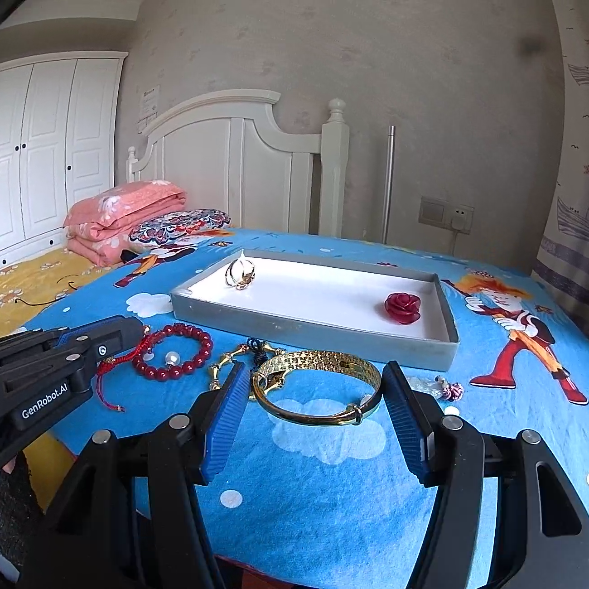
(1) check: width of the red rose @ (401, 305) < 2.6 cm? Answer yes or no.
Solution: no
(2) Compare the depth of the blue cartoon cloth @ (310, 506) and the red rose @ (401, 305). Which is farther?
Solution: red rose
